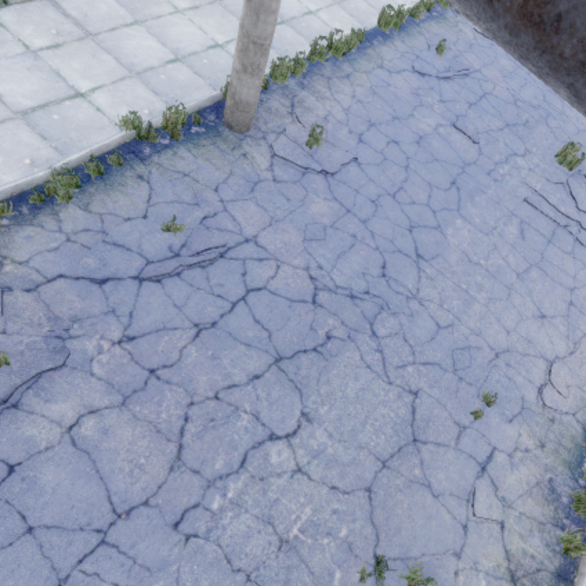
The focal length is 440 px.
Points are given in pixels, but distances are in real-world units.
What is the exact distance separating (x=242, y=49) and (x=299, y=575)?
6.98 metres

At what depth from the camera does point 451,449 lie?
5833mm

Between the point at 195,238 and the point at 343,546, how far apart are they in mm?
4494

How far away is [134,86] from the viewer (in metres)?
7.79

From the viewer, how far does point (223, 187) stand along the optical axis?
23.6ft

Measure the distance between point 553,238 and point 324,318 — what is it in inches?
234

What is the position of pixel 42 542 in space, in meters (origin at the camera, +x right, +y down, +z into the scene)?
(-2.36, 2.38, 4.16)

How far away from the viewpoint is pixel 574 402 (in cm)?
692

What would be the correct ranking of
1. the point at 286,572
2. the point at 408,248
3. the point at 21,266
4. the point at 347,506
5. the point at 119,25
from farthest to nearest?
1. the point at 119,25
2. the point at 408,248
3. the point at 21,266
4. the point at 347,506
5. the point at 286,572

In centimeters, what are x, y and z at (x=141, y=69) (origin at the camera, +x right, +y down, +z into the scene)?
(-247, -365, 805)

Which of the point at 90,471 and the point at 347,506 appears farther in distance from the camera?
the point at 347,506

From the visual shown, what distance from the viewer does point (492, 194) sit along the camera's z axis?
365 inches

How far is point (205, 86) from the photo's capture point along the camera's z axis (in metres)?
8.32

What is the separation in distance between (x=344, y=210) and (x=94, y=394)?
190 inches

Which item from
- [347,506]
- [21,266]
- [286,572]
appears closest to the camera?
[286,572]

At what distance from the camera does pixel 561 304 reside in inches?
319

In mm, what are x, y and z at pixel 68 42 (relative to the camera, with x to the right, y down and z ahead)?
(-3537, -3936, 7875)

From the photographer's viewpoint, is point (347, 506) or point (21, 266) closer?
point (347, 506)

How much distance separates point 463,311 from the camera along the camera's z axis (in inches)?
287

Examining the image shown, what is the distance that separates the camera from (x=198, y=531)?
14.8ft

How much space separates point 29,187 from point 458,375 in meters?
6.48

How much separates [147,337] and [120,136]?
3.22 m

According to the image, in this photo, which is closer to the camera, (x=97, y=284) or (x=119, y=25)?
(x=97, y=284)
